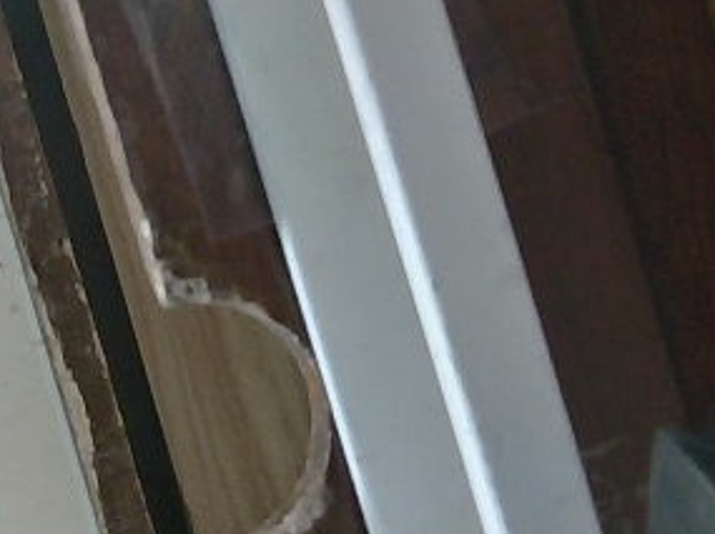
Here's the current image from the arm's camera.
The distance from the camera to the spot at pixel 23,344 exceeds that to the spot at pixel 196,287 by 9.7 centimetres.
The camera is separated from the spot at pixel 126,339 by 27.8 centimetres.
From the viewpoint, the spot at pixel 134,407 is farther than the spot at pixel 136,219 by approximately 9.8 centimetres.
Seen from the camera, the spot at pixel 13,201 lies at a depth of 27.1 centimetres.
The real-world distance between the spot at pixel 136,219 and the spot at pixel 134,407 is approximately 10.8 centimetres.
